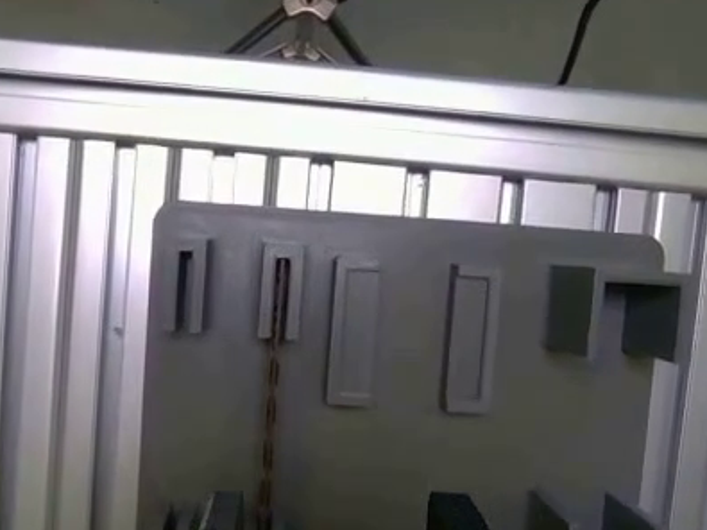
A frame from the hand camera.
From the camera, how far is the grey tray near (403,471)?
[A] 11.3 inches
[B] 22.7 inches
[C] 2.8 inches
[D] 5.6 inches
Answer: A
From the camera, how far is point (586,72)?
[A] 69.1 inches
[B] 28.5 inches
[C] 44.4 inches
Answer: C
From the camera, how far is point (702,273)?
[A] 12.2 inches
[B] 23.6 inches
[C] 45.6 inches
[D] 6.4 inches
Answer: A
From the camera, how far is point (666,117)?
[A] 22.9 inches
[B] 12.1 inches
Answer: B
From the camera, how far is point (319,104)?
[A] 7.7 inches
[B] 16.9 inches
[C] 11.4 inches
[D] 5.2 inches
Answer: C
